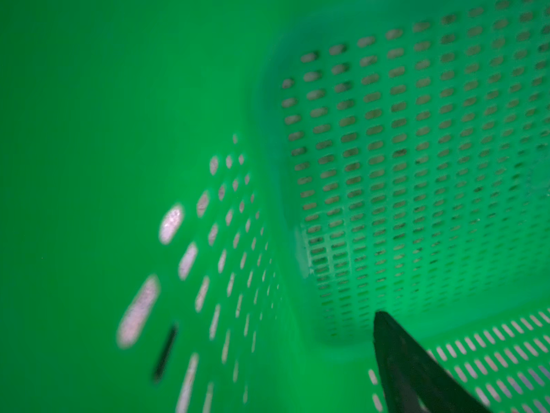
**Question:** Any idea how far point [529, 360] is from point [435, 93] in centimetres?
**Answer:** 17.6

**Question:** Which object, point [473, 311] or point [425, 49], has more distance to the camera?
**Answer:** point [473, 311]

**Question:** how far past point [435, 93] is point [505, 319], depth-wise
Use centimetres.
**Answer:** 6.4

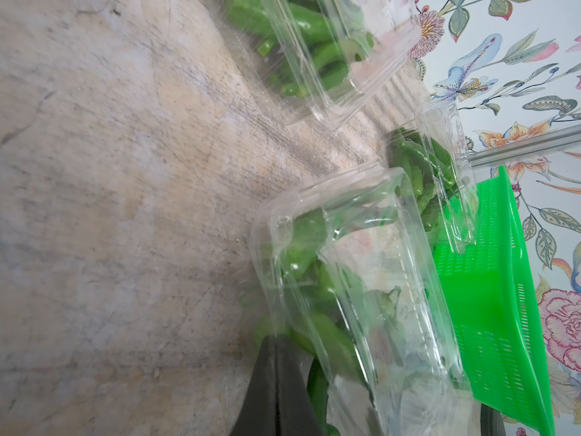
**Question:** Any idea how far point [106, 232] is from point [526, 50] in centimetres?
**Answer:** 69.0

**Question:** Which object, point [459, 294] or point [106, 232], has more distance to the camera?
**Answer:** point [459, 294]

